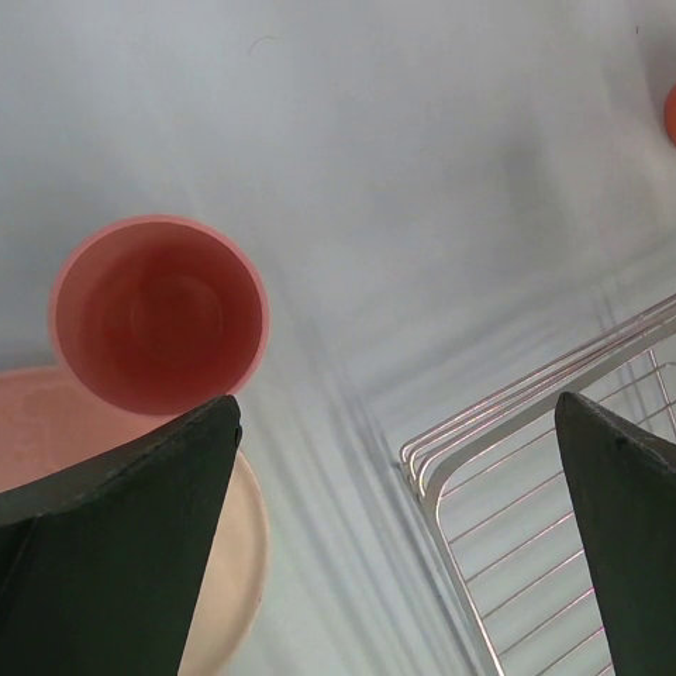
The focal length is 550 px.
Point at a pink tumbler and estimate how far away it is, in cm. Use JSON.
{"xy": [158, 303], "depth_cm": 29.7}
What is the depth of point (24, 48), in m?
0.275
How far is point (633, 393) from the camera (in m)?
0.412
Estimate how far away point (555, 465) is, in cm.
39.1
